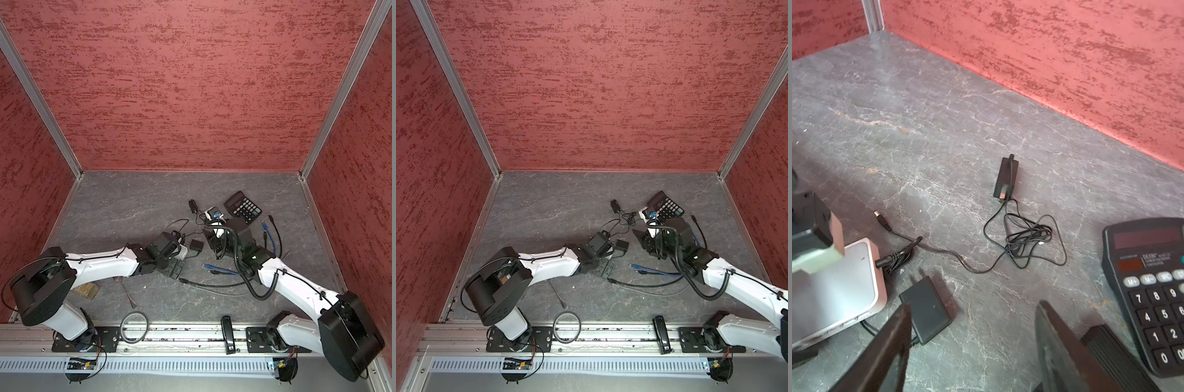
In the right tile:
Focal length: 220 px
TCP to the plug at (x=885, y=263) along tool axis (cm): 12.3
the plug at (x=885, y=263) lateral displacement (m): left 0.092
